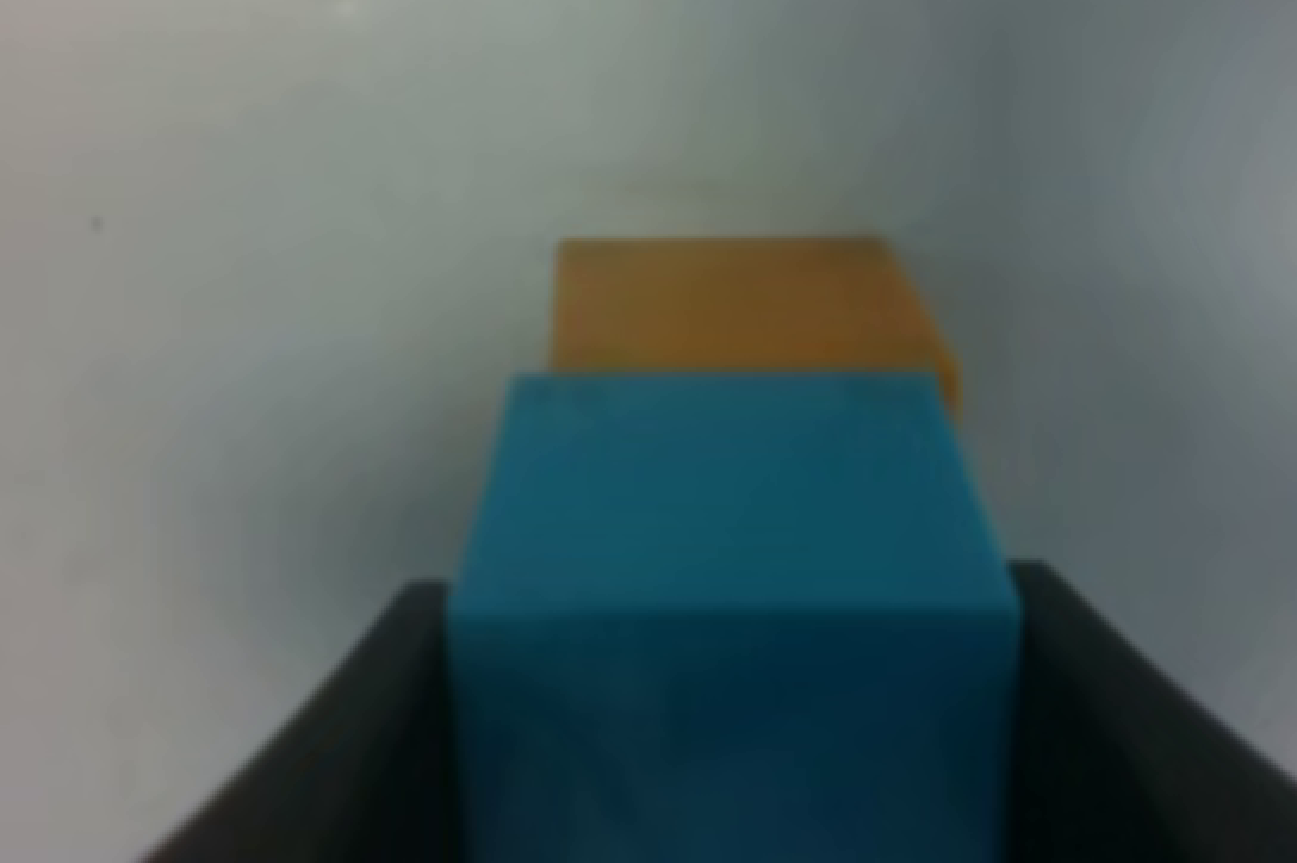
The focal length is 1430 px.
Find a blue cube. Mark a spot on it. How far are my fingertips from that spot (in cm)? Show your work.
Where the fingertips would meet: pixel (708, 668), depth ≈ 12.0 cm
Blue cube: pixel (766, 709), depth ≈ 11.3 cm
Ahead = object depth − fingertip depth = 11.3 − 12.0 = -0.7 cm
Right of the fingertips ≈ 0.4 cm
Down from the fingertips ≈ 0.1 cm
Straight-line distance = √(ahead² + right² + down²) = √((-0.7)² + 0.4² + 0.1²) = 0.8 cm
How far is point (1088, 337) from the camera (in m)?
0.17
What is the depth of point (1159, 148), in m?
0.17
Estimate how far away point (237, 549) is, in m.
0.17
